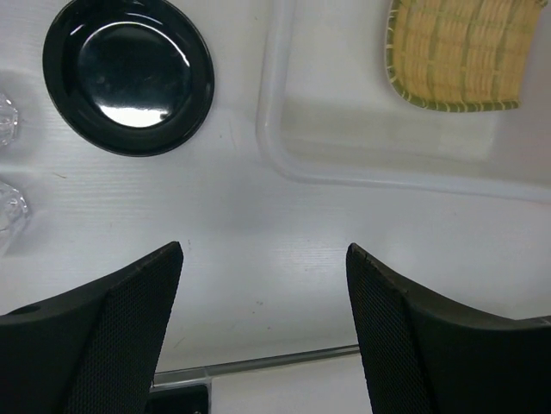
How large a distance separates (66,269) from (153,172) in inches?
5.50

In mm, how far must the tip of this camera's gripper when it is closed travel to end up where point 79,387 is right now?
87

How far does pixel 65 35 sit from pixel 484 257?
61.6 cm

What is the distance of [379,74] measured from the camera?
1.327 feet

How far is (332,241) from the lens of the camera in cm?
44.4

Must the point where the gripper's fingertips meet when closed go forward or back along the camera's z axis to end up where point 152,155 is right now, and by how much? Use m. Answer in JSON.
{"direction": "forward", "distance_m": 0.206}

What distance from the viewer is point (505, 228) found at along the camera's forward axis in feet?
1.740

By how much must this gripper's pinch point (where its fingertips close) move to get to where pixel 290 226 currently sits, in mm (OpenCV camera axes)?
(25, 3, 273)

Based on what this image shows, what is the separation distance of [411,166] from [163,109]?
316mm

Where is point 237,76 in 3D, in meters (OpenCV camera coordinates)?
(-0.041, -0.143, 0.360)

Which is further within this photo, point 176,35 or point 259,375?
point 259,375

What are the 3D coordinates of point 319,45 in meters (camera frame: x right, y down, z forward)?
(0.050, -0.184, 0.376)

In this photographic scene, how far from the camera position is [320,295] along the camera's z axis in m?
0.460

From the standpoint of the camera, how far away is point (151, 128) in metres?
0.344

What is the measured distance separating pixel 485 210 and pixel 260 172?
35.9 centimetres

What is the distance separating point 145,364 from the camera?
10.9 centimetres

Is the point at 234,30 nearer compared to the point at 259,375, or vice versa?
the point at 234,30

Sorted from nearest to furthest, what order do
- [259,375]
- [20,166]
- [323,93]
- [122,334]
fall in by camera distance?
[122,334] < [20,166] < [323,93] < [259,375]

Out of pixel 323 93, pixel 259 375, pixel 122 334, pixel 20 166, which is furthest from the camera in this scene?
pixel 259 375

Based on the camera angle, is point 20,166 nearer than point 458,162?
Yes

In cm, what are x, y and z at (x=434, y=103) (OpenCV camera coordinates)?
(18.6, -12.5, 39.3)

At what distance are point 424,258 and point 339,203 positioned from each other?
0.561ft

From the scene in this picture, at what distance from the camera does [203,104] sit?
34.6 centimetres

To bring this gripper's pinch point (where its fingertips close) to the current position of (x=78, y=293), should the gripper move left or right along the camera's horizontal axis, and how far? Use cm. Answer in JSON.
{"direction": "left", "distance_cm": 4.7}

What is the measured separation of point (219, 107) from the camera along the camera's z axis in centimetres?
36.3

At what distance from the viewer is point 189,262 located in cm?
39.6

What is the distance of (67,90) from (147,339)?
29.9 cm
